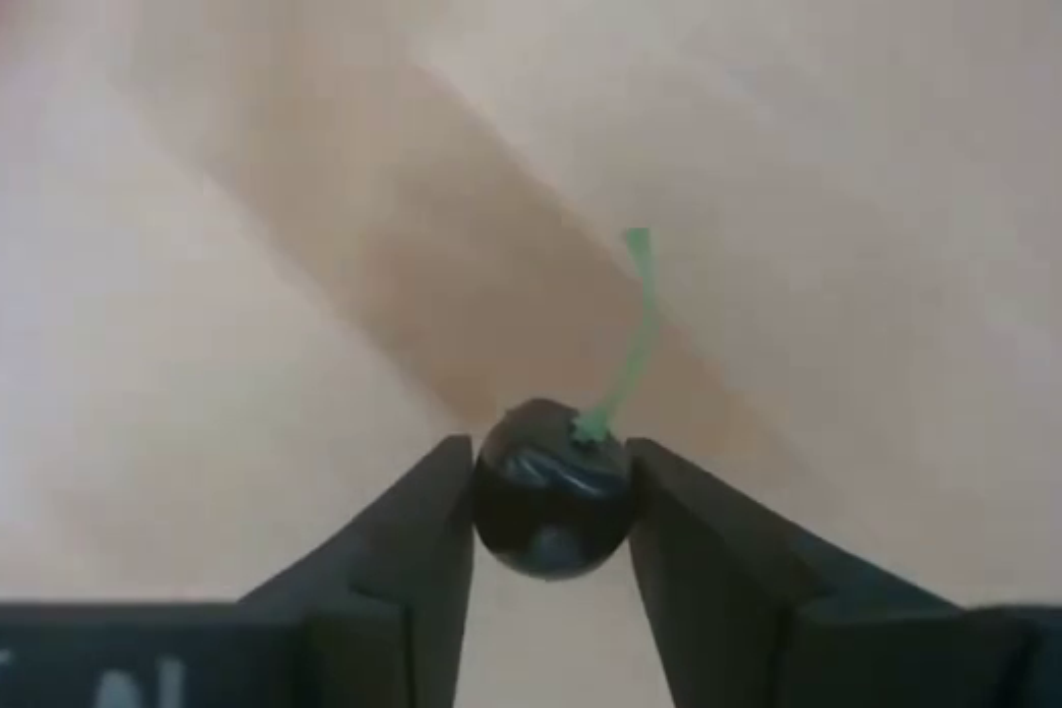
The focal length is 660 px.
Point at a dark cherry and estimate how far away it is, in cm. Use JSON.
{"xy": [552, 481], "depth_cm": 9.2}
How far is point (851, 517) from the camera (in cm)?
13.2
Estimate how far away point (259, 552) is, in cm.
15.9
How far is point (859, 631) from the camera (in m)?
0.051
